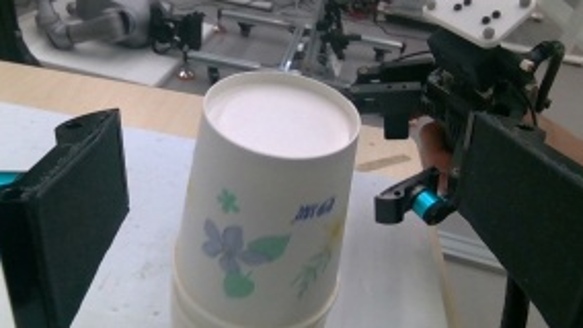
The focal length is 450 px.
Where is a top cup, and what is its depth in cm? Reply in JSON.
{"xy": [276, 183], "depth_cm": 13.6}
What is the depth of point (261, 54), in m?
2.080
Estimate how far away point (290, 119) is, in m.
0.168
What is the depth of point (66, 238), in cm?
7.5
